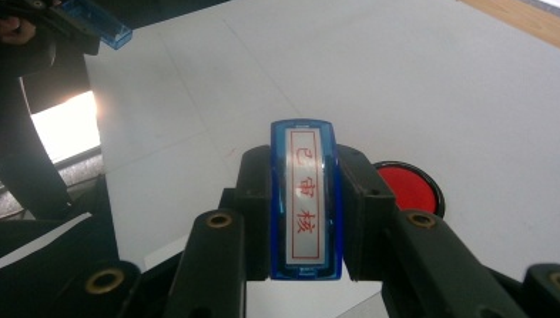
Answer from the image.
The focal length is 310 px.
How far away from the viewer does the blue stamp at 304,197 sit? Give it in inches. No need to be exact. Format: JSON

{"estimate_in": 3}

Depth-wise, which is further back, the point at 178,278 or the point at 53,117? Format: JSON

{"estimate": "point at 53,117"}

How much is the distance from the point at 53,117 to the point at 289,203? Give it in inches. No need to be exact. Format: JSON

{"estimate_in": 65}

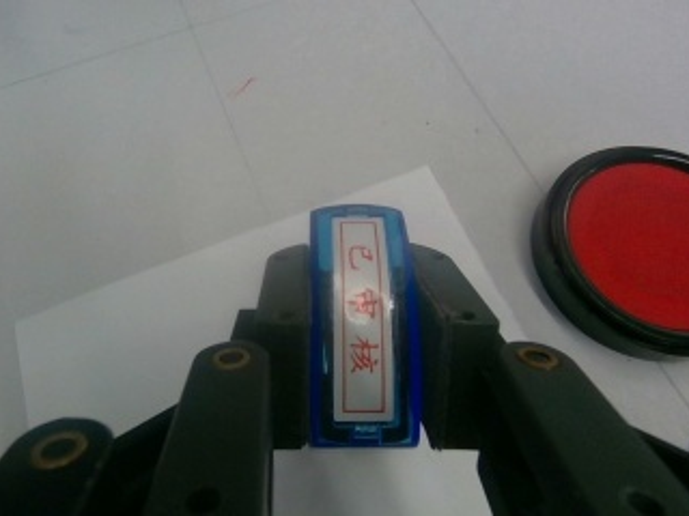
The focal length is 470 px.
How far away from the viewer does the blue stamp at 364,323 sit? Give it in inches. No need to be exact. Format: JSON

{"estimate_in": 3}

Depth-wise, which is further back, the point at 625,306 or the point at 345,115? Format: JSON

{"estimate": "point at 345,115"}

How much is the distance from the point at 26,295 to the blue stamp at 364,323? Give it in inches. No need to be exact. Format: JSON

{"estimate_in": 5}

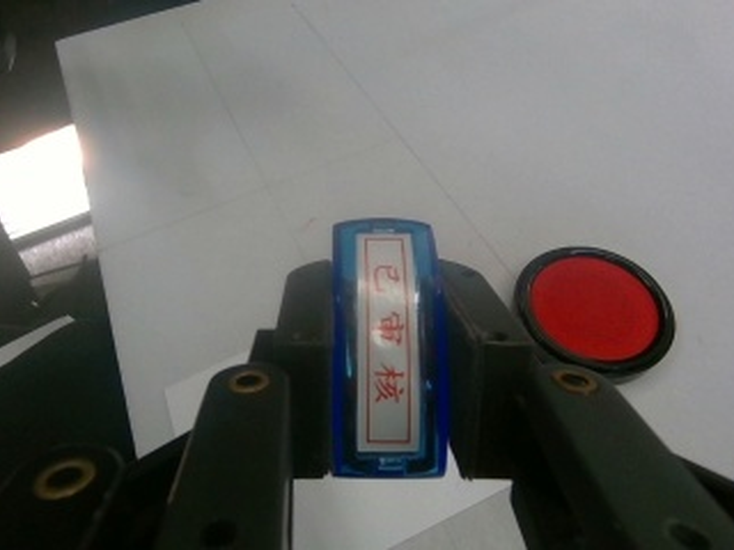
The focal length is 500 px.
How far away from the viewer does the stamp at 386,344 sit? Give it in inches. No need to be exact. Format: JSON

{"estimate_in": 3}

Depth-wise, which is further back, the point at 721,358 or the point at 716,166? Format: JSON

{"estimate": "point at 716,166"}

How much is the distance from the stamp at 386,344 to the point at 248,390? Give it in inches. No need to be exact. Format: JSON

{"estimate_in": 1}

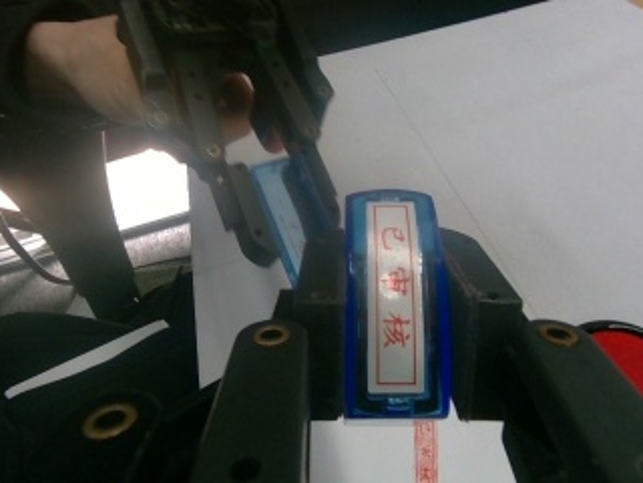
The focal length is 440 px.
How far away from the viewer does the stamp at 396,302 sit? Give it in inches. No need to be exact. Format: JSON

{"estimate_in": 3}

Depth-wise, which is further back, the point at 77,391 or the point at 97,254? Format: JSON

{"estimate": "point at 97,254"}

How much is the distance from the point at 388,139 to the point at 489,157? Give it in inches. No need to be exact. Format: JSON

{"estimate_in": 3}

